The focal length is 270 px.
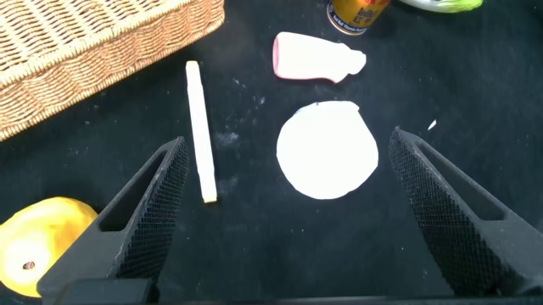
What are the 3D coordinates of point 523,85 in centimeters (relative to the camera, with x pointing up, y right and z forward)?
(10.6, 41.1, 43.4)

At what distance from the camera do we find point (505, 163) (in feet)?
1.24

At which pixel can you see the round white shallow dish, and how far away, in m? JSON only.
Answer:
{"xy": [327, 149], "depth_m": 0.281}

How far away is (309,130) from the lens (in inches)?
11.08

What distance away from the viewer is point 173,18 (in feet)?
0.86

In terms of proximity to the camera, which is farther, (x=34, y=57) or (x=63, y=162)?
(x=63, y=162)

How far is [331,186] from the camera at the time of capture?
0.894 ft

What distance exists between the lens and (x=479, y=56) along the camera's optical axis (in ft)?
1.42

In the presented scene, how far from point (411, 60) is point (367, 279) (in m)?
0.30

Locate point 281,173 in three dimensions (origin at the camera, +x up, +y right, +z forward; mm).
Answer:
(-24, 16, 296)

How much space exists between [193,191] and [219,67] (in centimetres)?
14.5

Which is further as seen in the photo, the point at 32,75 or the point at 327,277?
the point at 327,277

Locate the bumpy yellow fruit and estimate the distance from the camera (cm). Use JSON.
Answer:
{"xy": [42, 246], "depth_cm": 16.3}

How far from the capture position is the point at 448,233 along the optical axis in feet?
0.27

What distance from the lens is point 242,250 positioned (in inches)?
10.38

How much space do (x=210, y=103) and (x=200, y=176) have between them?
8.4 centimetres

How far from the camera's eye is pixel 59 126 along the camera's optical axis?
0.841 ft

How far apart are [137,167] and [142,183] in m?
0.19

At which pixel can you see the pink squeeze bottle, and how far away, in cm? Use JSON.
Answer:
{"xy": [314, 57], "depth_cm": 31.9}
